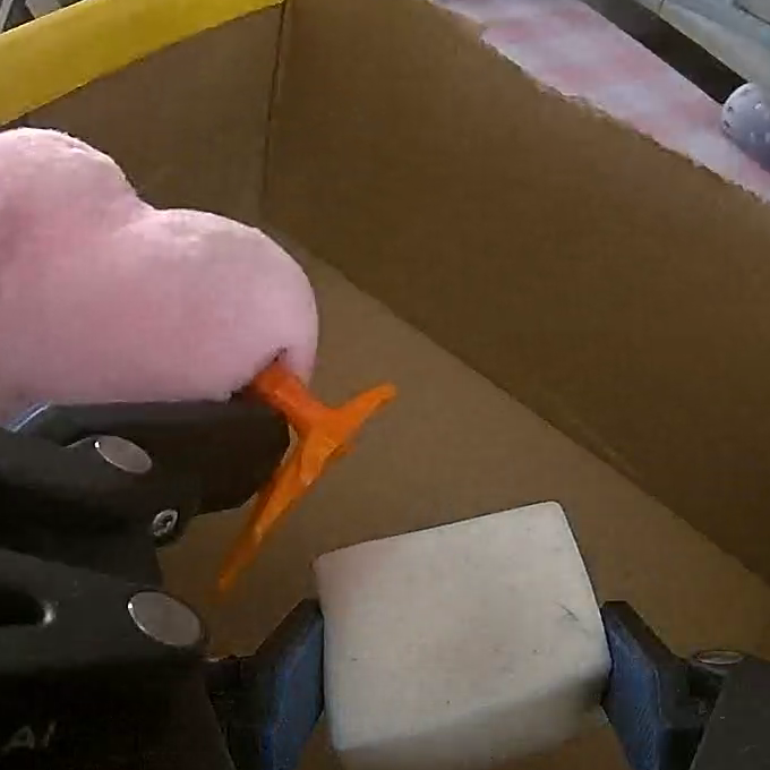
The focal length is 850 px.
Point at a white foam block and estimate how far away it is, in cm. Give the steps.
Position in the image: (467, 649)
Edge pixels: (325, 678), (599, 616)
Size in pixels = sqrt((599 - 325)**2 + (678 - 616)**2) = 281 px
Physical size ~ 4.4 cm
Distance = focal length * physical size / size in pixels = 850 * 4.4 / 281 = 13.3 cm
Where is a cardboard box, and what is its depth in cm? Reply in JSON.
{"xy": [599, 327], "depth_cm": 23.7}
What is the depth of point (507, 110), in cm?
21.4
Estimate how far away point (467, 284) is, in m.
0.26
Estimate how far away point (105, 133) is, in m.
0.21
